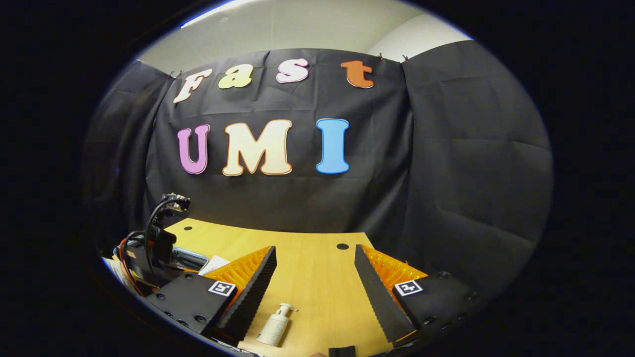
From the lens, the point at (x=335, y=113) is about 80.5 cm away.
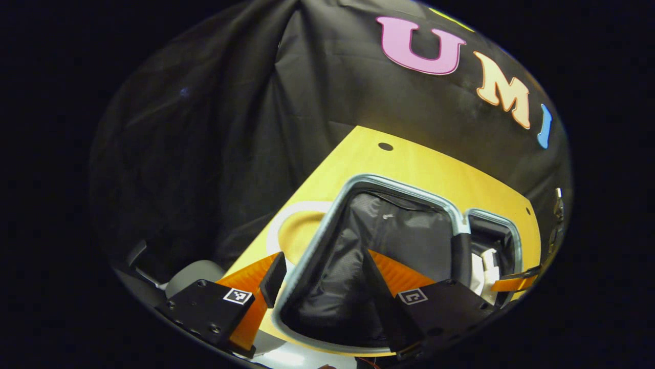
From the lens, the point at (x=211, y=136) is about 43.1 cm away.
